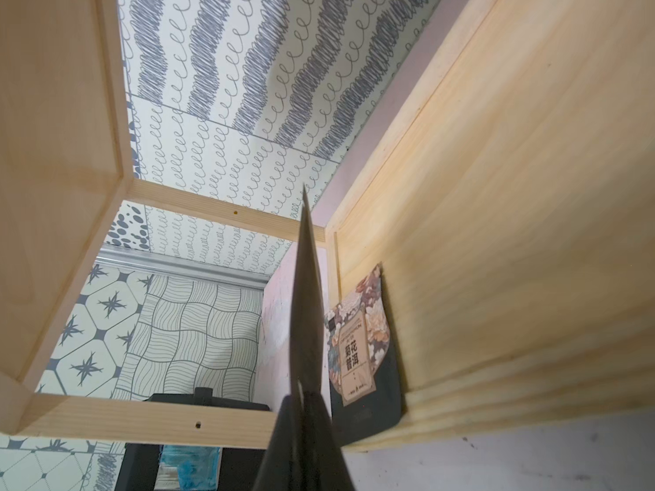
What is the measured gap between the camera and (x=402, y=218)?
0.191m

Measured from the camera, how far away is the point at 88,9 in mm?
135

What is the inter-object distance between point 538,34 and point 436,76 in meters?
0.060

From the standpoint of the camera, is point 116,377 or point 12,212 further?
point 116,377

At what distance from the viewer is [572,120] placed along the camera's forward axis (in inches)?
4.30

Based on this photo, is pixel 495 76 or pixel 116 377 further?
pixel 116 377

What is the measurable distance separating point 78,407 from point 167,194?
160 mm

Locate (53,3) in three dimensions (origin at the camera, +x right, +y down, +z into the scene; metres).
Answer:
(-0.113, -0.093, 0.109)

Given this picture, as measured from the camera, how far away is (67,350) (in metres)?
0.502

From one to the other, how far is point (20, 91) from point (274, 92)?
26.2 cm

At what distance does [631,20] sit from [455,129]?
2.71 inches

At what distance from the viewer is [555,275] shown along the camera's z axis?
10.5cm

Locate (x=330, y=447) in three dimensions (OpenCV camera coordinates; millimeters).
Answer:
(0, 44, 71)

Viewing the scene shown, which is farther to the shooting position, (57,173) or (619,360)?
(57,173)

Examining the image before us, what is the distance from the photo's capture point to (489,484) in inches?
5.24

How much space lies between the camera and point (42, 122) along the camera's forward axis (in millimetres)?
116

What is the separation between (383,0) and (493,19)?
0.518 feet

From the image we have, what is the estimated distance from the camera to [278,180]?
0.448 metres

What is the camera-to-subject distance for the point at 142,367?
1.777 ft

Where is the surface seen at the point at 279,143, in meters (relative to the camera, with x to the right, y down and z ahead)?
(-0.066, -0.128, 0.391)

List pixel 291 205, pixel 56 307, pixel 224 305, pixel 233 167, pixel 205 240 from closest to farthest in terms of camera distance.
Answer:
pixel 56 307
pixel 233 167
pixel 291 205
pixel 205 240
pixel 224 305

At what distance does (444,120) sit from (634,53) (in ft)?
0.265

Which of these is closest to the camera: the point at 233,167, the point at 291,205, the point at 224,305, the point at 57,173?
the point at 57,173
